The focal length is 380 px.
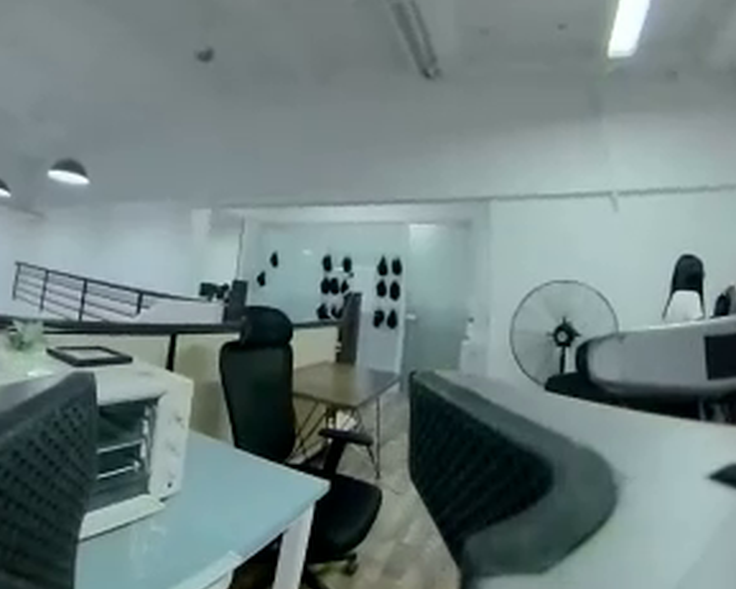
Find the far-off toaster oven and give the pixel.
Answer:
(118, 442)

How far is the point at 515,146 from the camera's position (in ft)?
11.020

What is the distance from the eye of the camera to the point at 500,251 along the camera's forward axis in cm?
346.9

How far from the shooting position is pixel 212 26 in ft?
8.933

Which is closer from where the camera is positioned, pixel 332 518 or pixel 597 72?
pixel 332 518

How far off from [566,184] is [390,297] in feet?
9.364

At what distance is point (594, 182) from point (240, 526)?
3571 millimetres

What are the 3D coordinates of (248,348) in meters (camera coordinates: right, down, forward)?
(-0.471, 0.230, 1.540)

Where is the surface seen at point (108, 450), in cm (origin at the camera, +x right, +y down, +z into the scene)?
(-52.4, 36.8, 71.3)

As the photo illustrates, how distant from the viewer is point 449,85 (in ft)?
11.401

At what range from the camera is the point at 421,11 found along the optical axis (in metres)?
2.524

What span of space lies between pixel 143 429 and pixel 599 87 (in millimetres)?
4173

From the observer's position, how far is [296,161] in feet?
12.540

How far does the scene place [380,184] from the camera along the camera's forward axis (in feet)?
11.984

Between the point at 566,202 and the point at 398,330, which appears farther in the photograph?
the point at 398,330

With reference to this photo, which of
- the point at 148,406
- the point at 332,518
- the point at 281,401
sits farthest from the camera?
the point at 281,401

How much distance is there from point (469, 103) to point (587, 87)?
3.678ft

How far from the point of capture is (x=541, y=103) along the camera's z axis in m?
3.298
